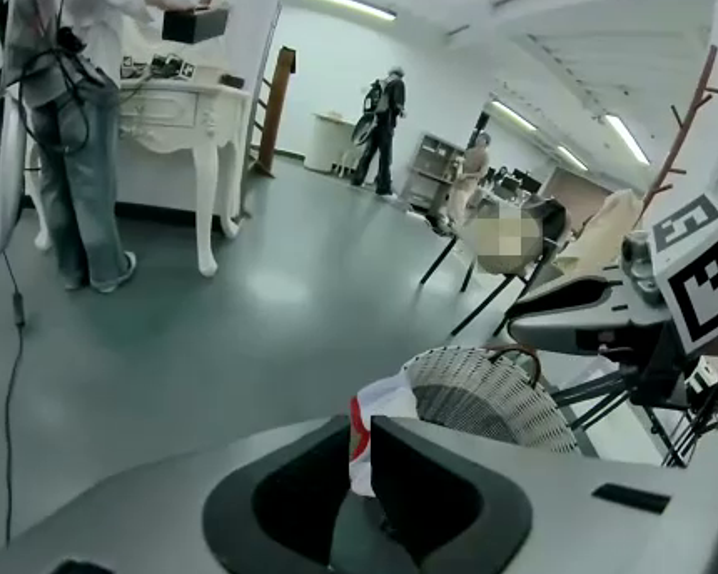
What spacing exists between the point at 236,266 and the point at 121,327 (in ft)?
1.828

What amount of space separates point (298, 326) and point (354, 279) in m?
0.481

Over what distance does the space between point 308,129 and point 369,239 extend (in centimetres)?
244.4

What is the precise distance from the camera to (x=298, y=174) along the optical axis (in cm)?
277.3

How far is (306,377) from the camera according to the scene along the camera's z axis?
0.775 meters

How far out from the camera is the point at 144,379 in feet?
1.869

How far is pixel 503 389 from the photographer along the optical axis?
536mm

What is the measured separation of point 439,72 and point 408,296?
364.1 centimetres

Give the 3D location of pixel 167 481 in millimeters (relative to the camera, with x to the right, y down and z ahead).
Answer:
(-54, 55, 50)

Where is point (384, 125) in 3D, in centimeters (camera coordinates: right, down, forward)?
(30.4, -187.1, 265.0)

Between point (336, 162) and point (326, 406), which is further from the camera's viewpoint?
point (336, 162)

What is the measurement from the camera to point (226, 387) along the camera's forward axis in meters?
0.655

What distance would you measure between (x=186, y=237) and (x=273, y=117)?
1680 millimetres

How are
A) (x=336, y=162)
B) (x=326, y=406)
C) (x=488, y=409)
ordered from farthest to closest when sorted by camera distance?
(x=336, y=162)
(x=326, y=406)
(x=488, y=409)

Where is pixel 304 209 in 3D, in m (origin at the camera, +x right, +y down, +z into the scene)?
(-0.424, -0.612, 1.916)

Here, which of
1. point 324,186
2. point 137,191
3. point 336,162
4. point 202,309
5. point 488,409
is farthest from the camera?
point 336,162

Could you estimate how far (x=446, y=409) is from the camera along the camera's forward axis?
623 mm

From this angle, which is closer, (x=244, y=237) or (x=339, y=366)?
(x=339, y=366)

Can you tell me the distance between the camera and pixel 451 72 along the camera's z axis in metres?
2.953

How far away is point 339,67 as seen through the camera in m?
2.751

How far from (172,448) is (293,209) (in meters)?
1.701

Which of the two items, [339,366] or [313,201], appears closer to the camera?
[339,366]

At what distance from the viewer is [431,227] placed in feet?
8.871
